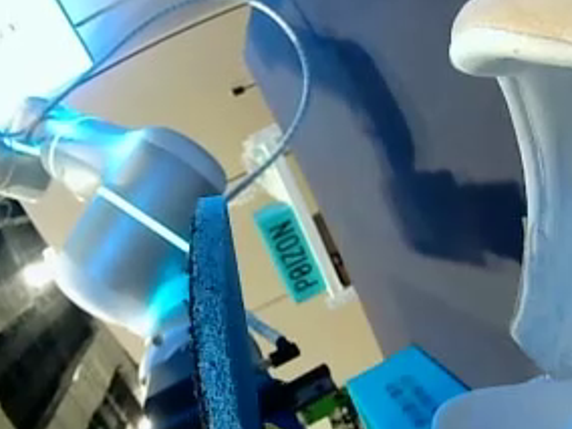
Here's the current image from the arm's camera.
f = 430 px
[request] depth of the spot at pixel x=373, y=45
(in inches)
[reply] 14.7
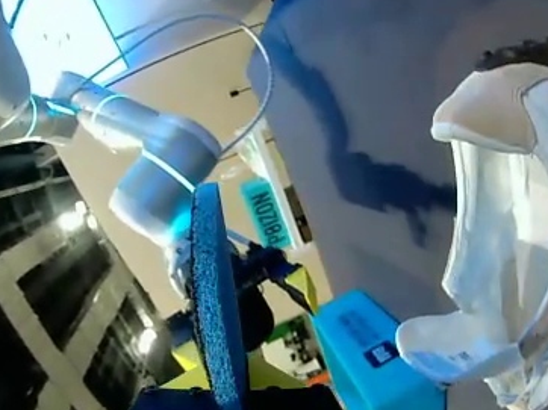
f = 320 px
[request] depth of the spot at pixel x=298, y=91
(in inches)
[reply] 24.0
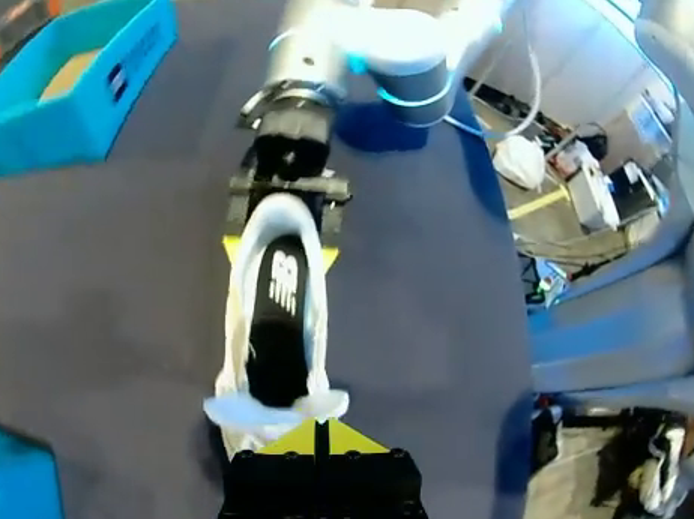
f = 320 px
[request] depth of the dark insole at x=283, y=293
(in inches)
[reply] 12.1
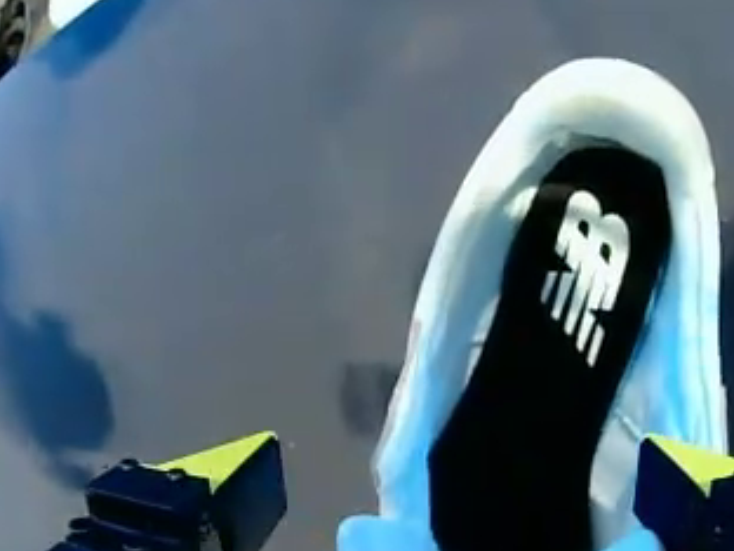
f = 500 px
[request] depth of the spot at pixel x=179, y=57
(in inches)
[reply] 11.6
